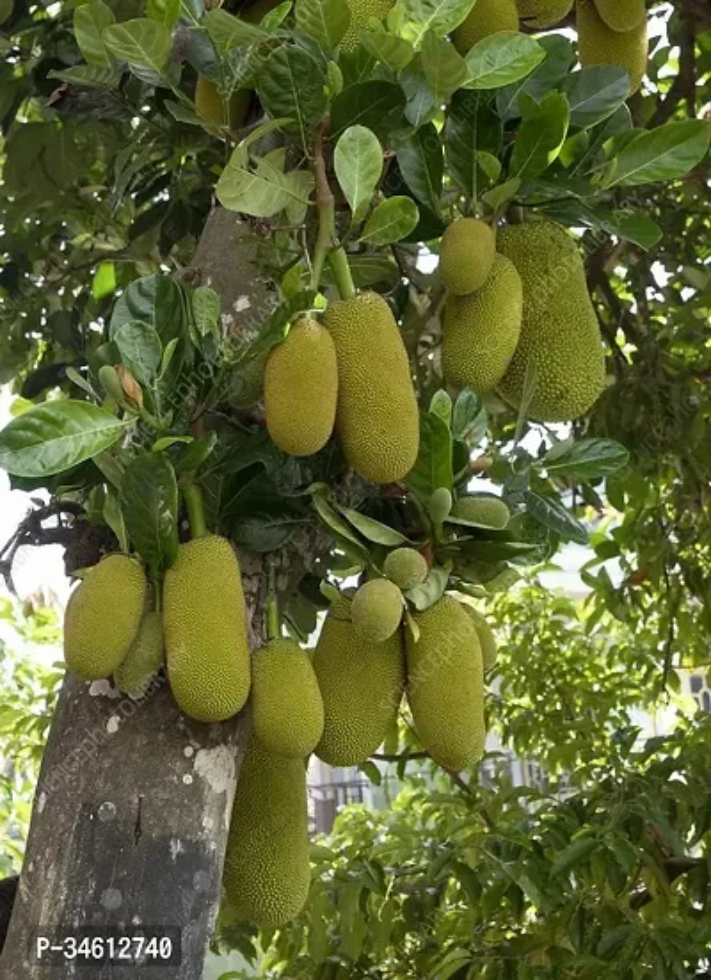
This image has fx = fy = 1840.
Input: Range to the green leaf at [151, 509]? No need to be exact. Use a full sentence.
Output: The range from the camera to the green leaf at [151, 509] is 225 cm.
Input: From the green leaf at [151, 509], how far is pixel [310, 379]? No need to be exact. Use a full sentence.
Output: The direct distance between the green leaf at [151, 509] and pixel [310, 379] works out to 25 cm.
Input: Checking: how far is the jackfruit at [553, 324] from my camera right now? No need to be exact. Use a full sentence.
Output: The jackfruit at [553, 324] appears at a camera distance of 256 cm.
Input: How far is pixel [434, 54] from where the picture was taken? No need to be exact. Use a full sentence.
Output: The photo places pixel [434, 54] at a depth of 232 cm.
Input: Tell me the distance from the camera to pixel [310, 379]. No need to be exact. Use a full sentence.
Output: The camera sees pixel [310, 379] at a depth of 222 cm.
